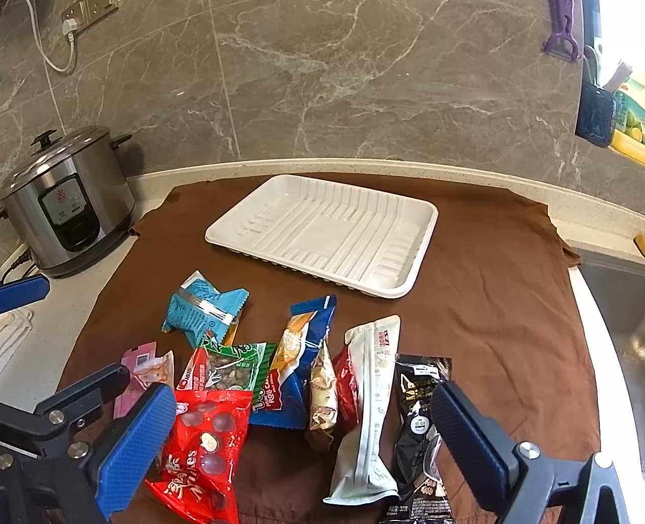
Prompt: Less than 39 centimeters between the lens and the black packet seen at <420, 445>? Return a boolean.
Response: true

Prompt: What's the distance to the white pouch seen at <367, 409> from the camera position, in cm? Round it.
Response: It's roughly 20 centimeters from the lens.

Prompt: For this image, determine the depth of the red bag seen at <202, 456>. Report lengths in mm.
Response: About 166 millimeters.

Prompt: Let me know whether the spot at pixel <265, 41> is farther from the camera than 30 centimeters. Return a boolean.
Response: true

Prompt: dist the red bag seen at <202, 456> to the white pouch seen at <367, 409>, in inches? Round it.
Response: ~5 inches

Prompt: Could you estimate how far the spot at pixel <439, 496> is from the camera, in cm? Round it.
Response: The depth is 15 centimeters.

